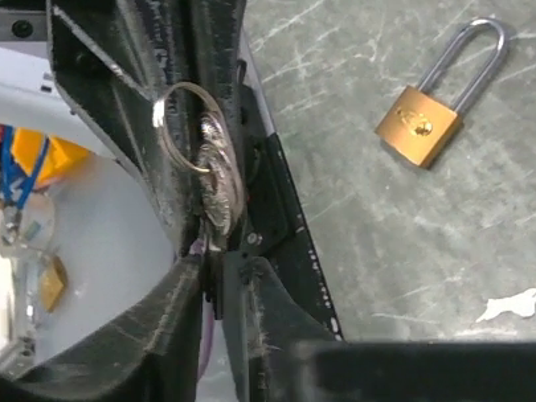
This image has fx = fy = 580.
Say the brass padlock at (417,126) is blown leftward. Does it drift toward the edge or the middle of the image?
the middle
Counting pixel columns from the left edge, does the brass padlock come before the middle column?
no
